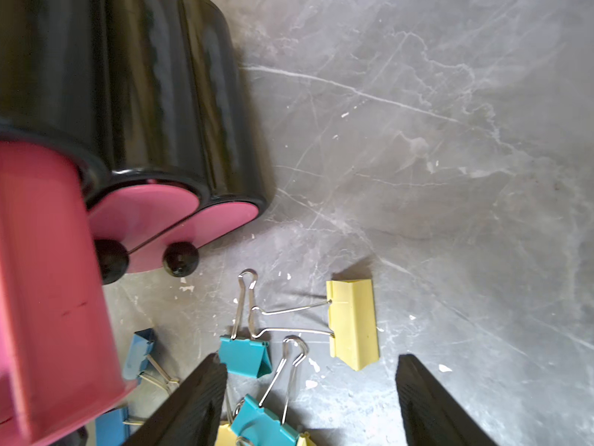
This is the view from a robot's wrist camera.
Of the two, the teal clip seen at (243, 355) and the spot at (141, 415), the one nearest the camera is the teal clip seen at (243, 355).
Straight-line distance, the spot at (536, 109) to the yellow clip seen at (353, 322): 6.3 inches.
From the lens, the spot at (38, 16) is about 4.8 inches away.
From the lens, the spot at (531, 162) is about 5.4 inches away.
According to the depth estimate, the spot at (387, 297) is 6.8 inches from the camera.
